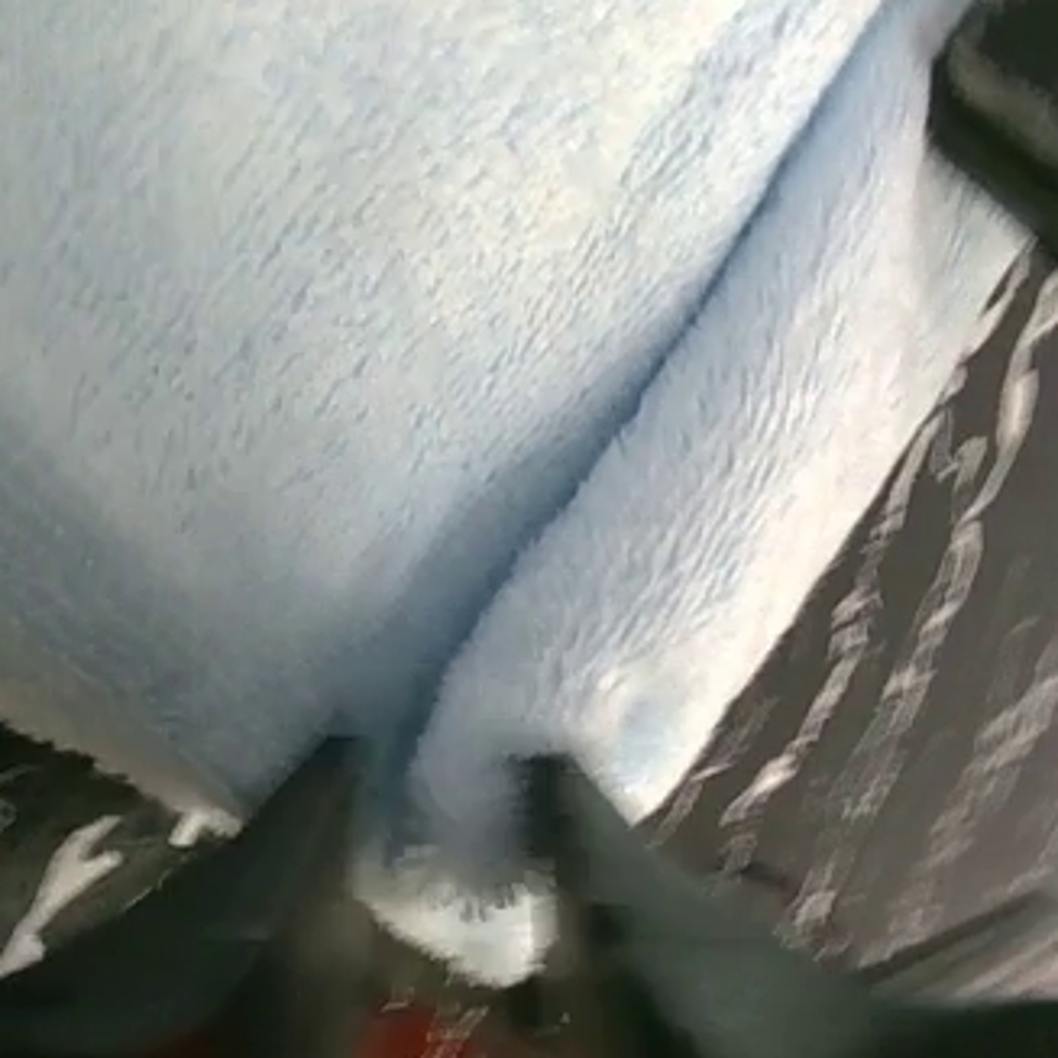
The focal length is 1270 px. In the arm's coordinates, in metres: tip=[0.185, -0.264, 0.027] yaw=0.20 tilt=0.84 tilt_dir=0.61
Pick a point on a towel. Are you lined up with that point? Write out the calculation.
Towel: at (231, 296)
Spot straight below the gripper: (442, 785)
Gap right in the image ~ -0.015 m
Gap up in the image ~ 0.059 m
Image right, in the arm's axes = (cos(yaw), sin(yaw)) = (cos(0.20), sin(0.20)) = (0.980, 0.199)
Image up, in the arm's axes = (-sin(yaw), cos(yaw)) = (-0.199, 0.980)
Move = gap right * image right + gap up * image up = -0.015 * (0.980, 0.199) + 0.059 * (-0.199, 0.980) = (-0.026, 0.055) m
New position = tip + move = (0.185, -0.264) + (-0.026, 0.055) = (0.159, -0.209) m
Length of the move = sqrt((-0.026)**2 + 0.055**2) = 0.061 m
Lined up (within 0.02 m)? 0.061 >= 0.02, so no
